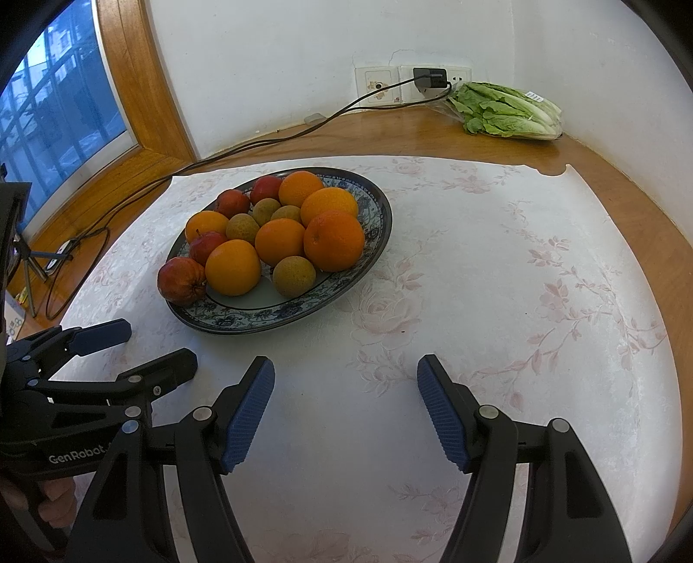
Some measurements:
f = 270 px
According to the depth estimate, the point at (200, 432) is 2.5 in from the camera.
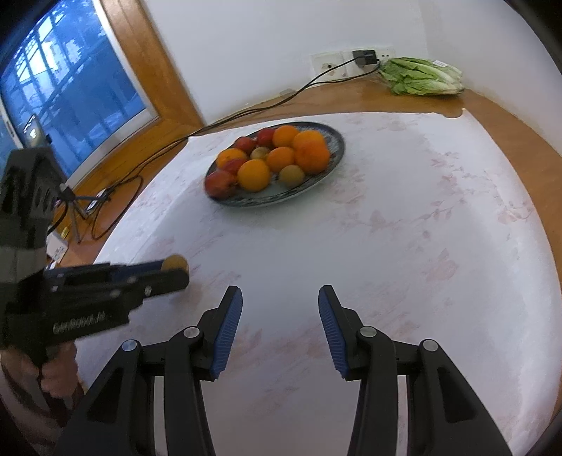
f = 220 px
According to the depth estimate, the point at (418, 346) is 2.7 in from the camera.
